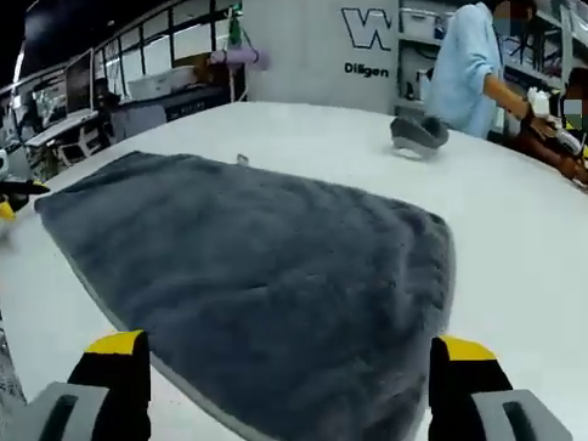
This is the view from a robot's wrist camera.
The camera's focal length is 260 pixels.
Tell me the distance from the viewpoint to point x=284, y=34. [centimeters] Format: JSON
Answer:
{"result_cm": 212.6}
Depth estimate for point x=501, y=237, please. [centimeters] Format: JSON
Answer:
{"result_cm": 28.1}
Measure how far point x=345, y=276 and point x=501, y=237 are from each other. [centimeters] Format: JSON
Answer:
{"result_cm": 25.9}
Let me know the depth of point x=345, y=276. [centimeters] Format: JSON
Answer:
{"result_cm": 23.1}
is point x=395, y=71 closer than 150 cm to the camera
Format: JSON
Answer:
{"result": false}
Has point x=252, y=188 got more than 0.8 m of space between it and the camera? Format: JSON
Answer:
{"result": false}
